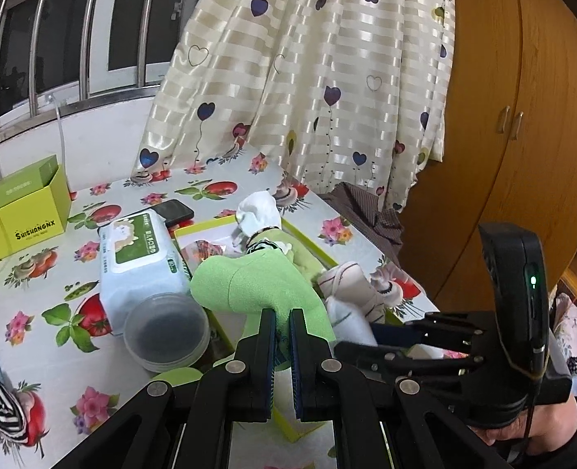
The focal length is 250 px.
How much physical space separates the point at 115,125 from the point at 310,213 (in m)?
0.474

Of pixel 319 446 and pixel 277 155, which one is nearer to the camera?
pixel 319 446

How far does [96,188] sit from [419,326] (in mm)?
654

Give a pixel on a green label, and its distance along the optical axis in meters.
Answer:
(146, 240), 0.236 meters

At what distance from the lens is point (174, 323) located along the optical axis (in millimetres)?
175

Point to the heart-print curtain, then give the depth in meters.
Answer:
(301, 80), 0.574 meters

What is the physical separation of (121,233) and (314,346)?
0.249m

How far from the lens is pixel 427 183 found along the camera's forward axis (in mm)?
872

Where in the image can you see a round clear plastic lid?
(166, 332)

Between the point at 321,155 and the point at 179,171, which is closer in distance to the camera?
the point at 179,171

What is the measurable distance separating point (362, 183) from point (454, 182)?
1.205 ft

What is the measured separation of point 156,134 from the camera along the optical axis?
48.2 cm

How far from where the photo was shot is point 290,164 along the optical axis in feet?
2.243

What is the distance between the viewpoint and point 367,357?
0.155 meters

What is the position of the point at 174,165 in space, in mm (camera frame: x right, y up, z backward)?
(-277, 172, -560)

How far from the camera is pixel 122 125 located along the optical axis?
443 mm

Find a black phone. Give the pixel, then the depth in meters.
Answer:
(174, 211), 0.401 meters

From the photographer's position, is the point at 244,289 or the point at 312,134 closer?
the point at 244,289

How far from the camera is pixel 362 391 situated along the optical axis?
0.204 feet

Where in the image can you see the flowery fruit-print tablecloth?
[55, 346]

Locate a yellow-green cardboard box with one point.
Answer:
(14, 219)

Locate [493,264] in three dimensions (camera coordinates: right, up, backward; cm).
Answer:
(13.3, -1.6, -12.2)

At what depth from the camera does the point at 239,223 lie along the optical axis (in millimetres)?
350
